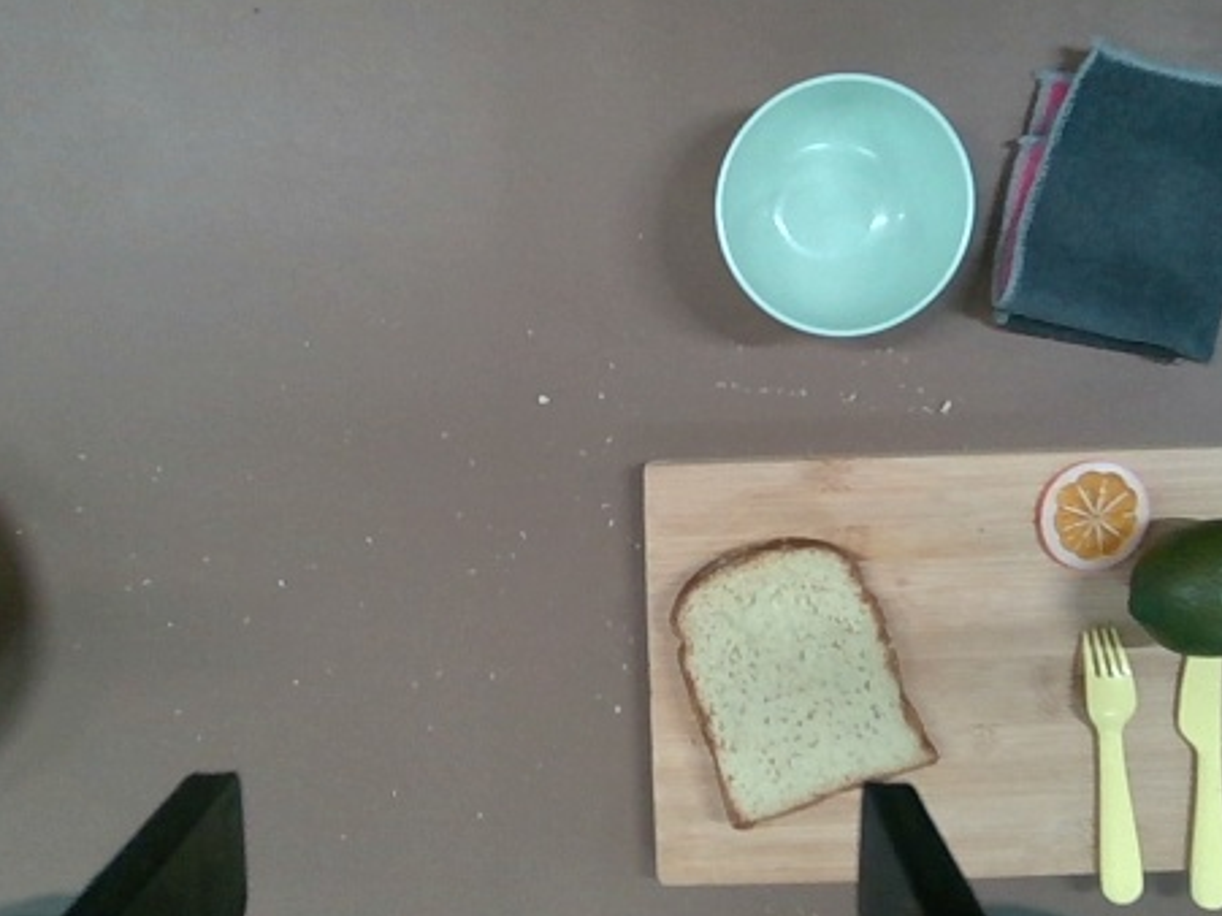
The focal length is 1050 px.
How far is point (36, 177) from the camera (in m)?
0.543
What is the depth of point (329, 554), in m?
0.569
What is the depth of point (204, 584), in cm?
57.3
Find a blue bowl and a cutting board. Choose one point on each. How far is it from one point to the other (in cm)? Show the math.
Blue bowl: pixel (844, 204), depth ≈ 52.4 cm
Cutting board: pixel (987, 616), depth ≈ 55.2 cm
Offset across the image ≈ 22.7 cm
Depth offset = 55.2 - 52.4 = 2.8 cm
Straight-line distance = √(offset across the image² + depth offset²) = √(22.7² + 2.8²) = 22.9 cm
